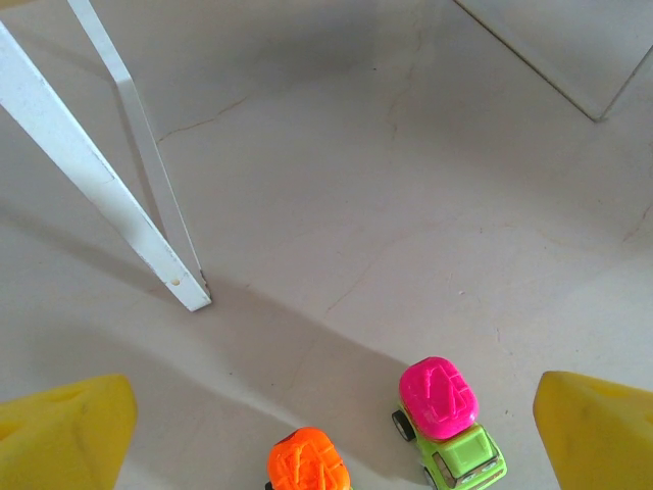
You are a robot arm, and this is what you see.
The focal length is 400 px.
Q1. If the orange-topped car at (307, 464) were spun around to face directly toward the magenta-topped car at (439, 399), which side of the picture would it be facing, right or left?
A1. Right

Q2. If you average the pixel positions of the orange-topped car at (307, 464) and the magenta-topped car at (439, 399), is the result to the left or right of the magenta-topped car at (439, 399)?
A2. Left

